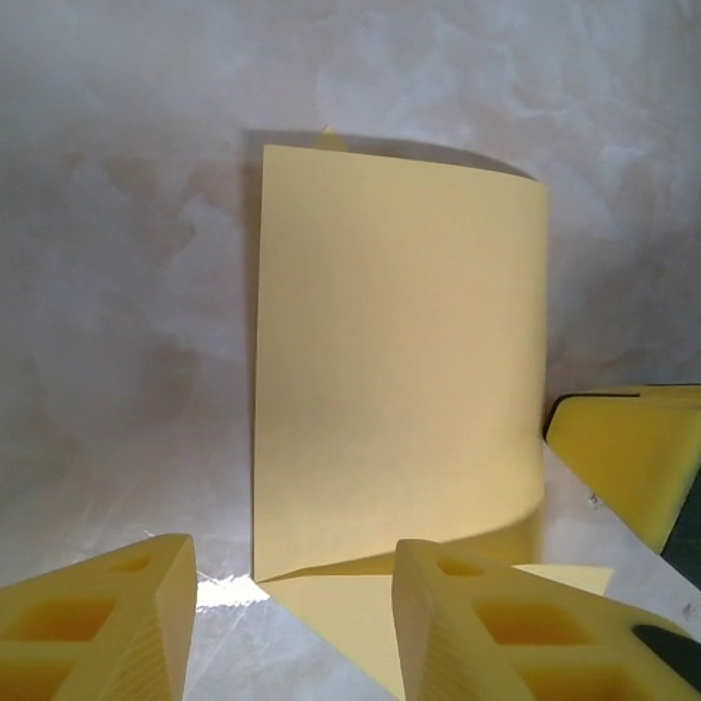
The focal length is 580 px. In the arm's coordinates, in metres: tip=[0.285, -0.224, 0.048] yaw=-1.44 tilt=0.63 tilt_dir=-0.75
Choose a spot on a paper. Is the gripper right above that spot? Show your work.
Paper: at (399, 358)
Going straight down, the gripper lands at: (214, 502)
Error right in the picture: about 0.045 m
Error up in the picture: about 0.030 m
Picture right, in the arm's axes = (cos(yaw), sin(yaw)) = (cos(-1.44), sin(-1.44)) = (0.130, -0.991)
Picture up, in the arm's axes = (-sin(yaw), cos(yaw)) = (0.991, 0.130)
Move = error right * picture right + error up * picture up = 0.045 * (0.130, -0.991) + 0.030 * (0.991, 0.130) = (0.036, -0.041) m
New position = tip + move = (0.285, -0.224) + (0.036, -0.041) = (0.321, -0.265) m
Length of the move = sqrt(0.036^2 + (-0.041)^2) = 0.055 m
Lined up (within 0.02 m)? 0.055 >= 0.02, so no
